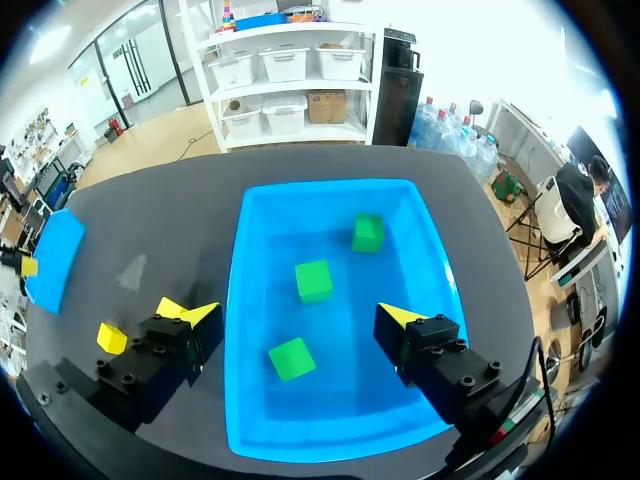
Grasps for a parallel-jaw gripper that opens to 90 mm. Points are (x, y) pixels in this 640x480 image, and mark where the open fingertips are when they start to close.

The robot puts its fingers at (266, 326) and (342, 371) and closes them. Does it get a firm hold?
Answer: No

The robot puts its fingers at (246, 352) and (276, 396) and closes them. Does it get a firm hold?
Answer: No

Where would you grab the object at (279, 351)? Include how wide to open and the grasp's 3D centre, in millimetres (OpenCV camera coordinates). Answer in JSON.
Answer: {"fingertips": [[289, 335], [309, 379]], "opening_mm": 46, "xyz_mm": [-7, 112, 166]}

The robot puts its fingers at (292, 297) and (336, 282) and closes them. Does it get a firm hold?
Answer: Yes

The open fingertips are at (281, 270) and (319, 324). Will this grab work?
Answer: No

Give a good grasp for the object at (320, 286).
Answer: [[288, 292], [340, 282]]

